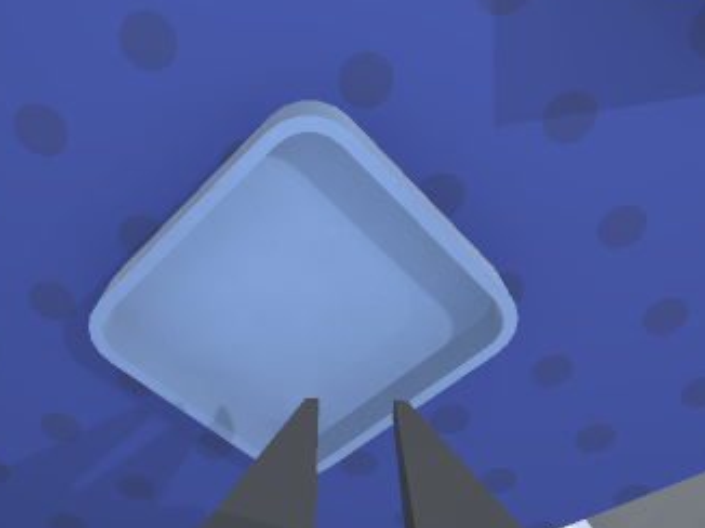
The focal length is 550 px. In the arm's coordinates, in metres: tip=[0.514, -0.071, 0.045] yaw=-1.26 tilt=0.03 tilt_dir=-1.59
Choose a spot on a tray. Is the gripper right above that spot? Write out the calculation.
Tray: pixel (303, 291)
Spot straight below the gripper: (344, 280)
Gap right in the image ≈ -0.012 m
Gap up in the image ≈ -0.004 m
Image right, in the arm's axes = (cos(yaw), sin(yaw)) = (cos(-1.26), sin(-1.26)) = (0.306, -0.952)
Image up, in the arm's axes = (-sin(yaw), cos(yaw)) = (0.952, 0.306)
Move = gap right × image right + gap up × image up = -0.012 × (0.306, -0.952) + (-0.004) × (0.952, 0.306) = (-0.007, 0.010) m
New position = tip + move = (0.514, -0.071) + (-0.007, 0.010) = (0.507, -0.061) m
Distance to move = √((-0.007)² + 0.010²) = 0.012 m
Lined up (within 0.02 m)? 0.012 < 0.02, so yes
